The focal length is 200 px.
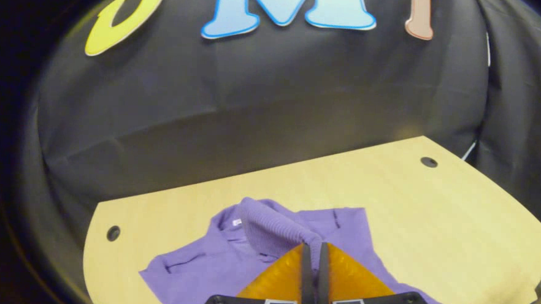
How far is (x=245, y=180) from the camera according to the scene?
0.499 m

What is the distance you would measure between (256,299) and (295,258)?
5.3cm

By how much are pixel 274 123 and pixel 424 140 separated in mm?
520

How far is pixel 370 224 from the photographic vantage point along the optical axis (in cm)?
30.5

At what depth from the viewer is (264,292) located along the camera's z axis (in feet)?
0.240

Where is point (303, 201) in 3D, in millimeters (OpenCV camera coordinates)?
(67, 119, 398)

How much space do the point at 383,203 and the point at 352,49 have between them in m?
0.424

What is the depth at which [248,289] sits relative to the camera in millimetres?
76

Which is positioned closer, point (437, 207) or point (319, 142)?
point (437, 207)

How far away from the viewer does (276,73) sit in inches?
16.42

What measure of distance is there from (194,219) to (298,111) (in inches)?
14.92

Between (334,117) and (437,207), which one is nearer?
(437,207)

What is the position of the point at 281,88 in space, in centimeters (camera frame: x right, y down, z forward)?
(1.9, -16.7, 43.6)

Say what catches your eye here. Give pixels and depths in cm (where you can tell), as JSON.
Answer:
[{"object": "light wooden table", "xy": [413, 202], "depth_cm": 31.9}, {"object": "sleeve", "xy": [268, 224]}, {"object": "purple garment", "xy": [210, 269], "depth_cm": 26.5}]

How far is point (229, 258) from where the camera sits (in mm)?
282

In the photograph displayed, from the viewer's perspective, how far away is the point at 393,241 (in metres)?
0.256

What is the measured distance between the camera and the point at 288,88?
0.438 metres
